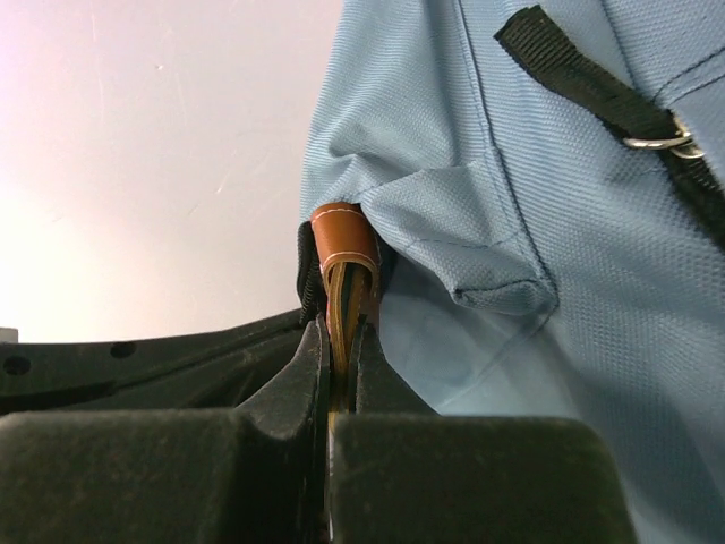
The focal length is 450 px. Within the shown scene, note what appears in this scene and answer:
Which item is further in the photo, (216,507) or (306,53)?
(306,53)

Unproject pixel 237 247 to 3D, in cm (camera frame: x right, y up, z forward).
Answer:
(-16.7, 3.5, 58.0)

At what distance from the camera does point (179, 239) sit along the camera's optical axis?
0.556 m

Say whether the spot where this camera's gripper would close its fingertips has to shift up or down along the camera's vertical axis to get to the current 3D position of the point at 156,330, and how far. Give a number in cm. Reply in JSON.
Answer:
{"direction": "down", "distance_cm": 5.7}

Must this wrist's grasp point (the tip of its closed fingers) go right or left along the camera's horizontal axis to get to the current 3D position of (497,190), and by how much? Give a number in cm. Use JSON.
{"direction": "right", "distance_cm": 4.6}

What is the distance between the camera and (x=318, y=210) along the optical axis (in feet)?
0.488

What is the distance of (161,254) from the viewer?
55.8 cm

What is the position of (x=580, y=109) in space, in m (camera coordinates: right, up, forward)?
(0.054, 0.042, 0.112)

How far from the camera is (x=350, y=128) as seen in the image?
0.160 meters

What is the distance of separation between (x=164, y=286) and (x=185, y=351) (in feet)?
1.437

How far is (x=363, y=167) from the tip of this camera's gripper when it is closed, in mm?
58

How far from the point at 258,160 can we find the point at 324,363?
477 millimetres

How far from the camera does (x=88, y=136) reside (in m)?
0.480

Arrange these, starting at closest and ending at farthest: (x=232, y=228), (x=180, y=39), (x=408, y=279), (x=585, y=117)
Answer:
(x=585, y=117) → (x=408, y=279) → (x=180, y=39) → (x=232, y=228)

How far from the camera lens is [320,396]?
0.288 feet

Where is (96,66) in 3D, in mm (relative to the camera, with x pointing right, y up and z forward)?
(-278, 215, 454)

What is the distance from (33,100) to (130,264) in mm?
201

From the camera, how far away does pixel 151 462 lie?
0.104 feet

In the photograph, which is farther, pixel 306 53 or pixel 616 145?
pixel 306 53

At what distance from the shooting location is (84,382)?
0.544ft

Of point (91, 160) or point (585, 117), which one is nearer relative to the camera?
point (585, 117)

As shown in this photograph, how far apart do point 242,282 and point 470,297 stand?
1.681 feet

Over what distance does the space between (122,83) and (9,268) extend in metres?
0.258

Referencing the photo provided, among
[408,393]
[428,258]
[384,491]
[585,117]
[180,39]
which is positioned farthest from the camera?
[180,39]

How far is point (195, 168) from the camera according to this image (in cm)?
52.3

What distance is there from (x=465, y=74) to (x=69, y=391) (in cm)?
18.1

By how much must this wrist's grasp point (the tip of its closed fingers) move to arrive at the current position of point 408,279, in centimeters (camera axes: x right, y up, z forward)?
(2.3, 1.8, 2.4)
